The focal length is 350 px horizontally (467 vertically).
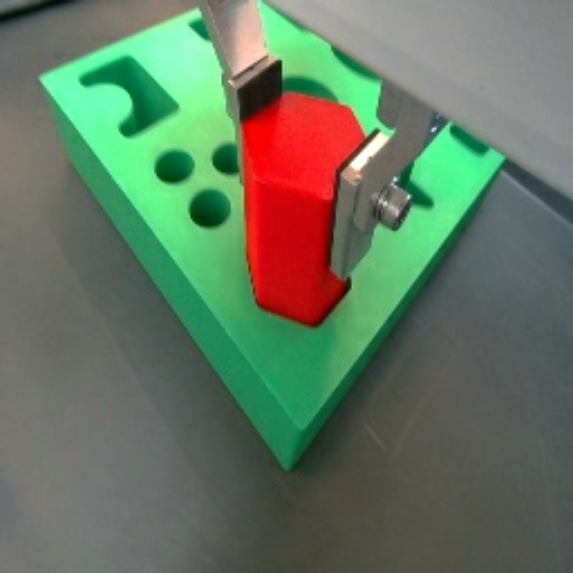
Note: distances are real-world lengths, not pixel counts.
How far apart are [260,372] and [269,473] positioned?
0.174 feet

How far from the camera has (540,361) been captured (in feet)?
0.73

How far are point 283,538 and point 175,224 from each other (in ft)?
0.41

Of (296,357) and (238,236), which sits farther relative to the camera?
(238,236)

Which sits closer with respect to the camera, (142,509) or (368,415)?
(142,509)

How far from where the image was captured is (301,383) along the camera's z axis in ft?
0.47

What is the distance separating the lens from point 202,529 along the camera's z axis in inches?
6.30

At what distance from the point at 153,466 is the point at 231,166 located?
0.13 meters

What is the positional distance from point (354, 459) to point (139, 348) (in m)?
0.13

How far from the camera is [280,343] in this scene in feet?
0.50

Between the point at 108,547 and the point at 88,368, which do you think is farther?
the point at 88,368

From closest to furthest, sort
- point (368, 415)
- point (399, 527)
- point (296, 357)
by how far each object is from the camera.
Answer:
point (296, 357)
point (399, 527)
point (368, 415)

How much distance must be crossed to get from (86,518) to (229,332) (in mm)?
92

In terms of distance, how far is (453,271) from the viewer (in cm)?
24.7

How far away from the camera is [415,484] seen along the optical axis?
0.588 ft

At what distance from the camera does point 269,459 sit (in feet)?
0.58

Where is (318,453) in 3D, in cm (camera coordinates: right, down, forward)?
(2.0, 6.5, 18.1)

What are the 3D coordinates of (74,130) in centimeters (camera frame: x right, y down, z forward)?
(-12.2, -6.9, 20.5)

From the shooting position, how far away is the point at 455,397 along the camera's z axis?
20.4 centimetres

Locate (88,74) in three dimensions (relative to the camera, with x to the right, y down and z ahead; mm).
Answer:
(-125, -104, 226)

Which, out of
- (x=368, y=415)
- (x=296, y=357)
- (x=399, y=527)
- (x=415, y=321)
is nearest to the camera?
(x=296, y=357)

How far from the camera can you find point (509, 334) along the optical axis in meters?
0.23

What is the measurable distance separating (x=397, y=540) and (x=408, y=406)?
0.178ft
